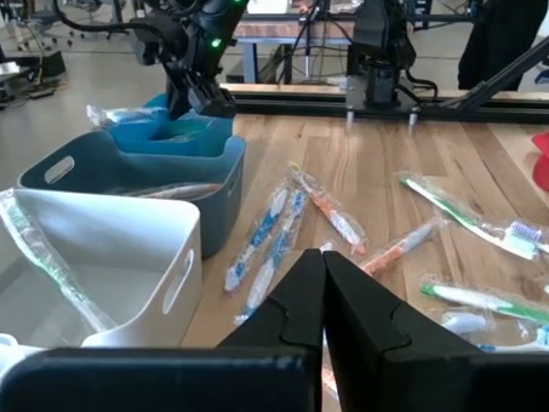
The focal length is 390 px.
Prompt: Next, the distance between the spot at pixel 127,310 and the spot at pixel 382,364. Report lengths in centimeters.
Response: Roughly 31.7 cm.

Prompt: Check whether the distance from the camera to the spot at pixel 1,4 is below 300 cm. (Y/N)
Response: N.

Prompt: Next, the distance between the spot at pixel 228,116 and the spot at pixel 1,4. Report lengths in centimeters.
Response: Roughly 475.3 cm.

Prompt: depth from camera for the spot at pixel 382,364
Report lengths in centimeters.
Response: Roughly 5.9 cm.

